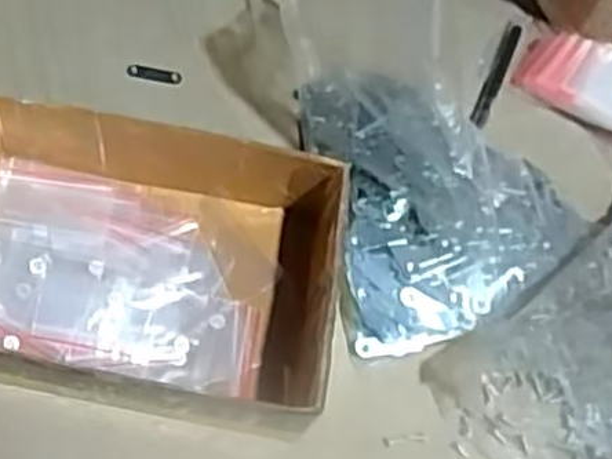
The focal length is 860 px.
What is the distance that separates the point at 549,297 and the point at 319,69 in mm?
243

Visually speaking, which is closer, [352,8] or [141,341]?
[141,341]

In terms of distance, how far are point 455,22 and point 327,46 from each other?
105mm

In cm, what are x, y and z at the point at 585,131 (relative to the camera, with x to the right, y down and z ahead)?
(20.4, -7.3, 70.8)

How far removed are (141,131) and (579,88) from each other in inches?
13.57

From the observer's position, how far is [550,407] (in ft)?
1.982

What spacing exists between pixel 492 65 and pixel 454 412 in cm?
28.7

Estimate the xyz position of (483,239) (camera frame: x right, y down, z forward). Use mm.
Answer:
(115, 7, 615)

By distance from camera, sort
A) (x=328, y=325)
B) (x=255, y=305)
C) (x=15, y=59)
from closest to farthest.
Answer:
(x=328, y=325) < (x=255, y=305) < (x=15, y=59)

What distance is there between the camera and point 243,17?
2.331ft

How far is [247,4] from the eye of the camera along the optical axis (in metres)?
0.717

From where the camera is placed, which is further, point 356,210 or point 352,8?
point 352,8

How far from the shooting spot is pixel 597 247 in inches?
24.66

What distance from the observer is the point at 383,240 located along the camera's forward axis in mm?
606

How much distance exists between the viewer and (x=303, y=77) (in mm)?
693

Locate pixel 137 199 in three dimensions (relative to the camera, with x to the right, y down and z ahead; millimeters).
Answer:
(-121, -22, 605)

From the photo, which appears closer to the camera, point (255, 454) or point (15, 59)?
point (255, 454)

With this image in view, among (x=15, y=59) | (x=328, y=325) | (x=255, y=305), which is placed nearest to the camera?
(x=328, y=325)

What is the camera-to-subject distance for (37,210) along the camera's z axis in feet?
1.900

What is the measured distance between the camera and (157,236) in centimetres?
59.4

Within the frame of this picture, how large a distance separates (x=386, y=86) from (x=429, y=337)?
0.196m

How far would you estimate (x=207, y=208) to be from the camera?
0.624 meters

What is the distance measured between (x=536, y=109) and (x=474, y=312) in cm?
19.9
